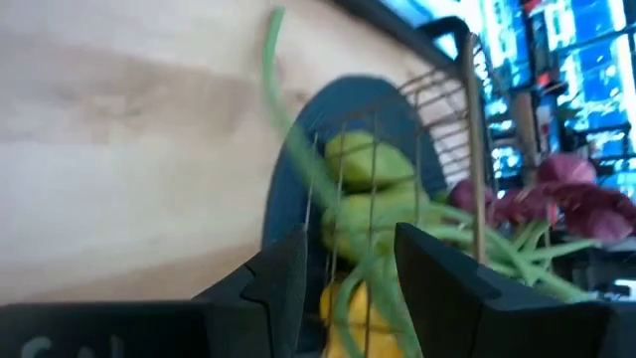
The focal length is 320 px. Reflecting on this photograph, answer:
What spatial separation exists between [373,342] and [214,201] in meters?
0.13

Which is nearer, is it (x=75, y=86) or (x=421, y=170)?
(x=75, y=86)

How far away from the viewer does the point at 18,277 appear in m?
0.12

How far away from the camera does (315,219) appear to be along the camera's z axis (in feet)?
0.79

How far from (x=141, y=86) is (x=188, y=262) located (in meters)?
0.09

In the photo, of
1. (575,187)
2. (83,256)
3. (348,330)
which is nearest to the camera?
(83,256)

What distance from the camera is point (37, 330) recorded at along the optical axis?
0.120ft

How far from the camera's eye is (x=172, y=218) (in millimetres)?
161

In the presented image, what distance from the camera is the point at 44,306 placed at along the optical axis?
0.04 m

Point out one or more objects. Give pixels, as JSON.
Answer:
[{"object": "green bean", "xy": [297, 149]}]

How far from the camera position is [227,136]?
192 mm

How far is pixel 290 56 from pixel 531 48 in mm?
3479

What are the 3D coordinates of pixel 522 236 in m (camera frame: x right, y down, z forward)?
(0.191, 0.051, 0.302)

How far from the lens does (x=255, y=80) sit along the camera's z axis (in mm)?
215

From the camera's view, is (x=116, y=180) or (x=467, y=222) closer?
(x=116, y=180)

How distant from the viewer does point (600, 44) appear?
285.7 centimetres

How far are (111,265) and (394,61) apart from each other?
0.36 meters

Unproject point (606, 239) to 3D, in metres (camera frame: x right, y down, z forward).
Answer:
(0.259, 0.051, 0.288)
